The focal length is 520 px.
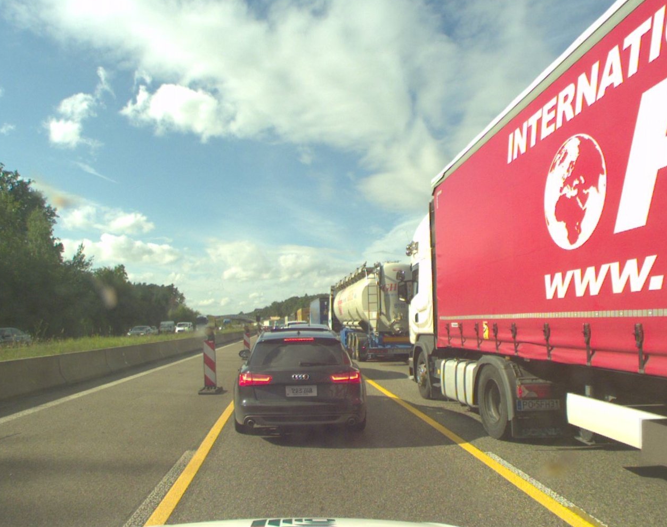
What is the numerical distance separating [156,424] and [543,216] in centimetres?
596

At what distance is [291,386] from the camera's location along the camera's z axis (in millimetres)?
6487

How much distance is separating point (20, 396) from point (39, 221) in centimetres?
5283

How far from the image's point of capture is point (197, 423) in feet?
25.2

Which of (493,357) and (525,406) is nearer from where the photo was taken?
(525,406)

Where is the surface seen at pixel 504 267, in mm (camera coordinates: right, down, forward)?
(2026, 74, 6446)

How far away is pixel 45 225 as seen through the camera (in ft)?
180

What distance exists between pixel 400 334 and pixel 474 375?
12.8 meters

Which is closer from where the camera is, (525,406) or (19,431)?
(525,406)

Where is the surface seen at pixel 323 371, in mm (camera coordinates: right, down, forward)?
(-147, 1370, 6496)

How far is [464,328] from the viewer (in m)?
7.78

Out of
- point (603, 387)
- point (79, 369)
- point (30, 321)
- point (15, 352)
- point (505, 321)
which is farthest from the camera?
point (30, 321)

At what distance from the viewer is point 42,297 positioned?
53.8m

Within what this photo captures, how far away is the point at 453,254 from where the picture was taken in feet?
27.6

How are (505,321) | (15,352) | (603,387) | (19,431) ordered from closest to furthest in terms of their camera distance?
(603,387)
(505,321)
(19,431)
(15,352)

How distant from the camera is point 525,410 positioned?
6188 mm

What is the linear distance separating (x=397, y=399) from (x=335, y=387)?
13.2ft

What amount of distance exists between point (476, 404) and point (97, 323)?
75143 millimetres

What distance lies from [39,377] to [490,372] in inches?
413

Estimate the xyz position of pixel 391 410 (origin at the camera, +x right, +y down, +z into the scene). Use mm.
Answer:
(995, 2545, 8931)

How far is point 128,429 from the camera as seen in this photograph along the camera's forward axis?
717 centimetres

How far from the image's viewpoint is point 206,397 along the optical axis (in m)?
11.0
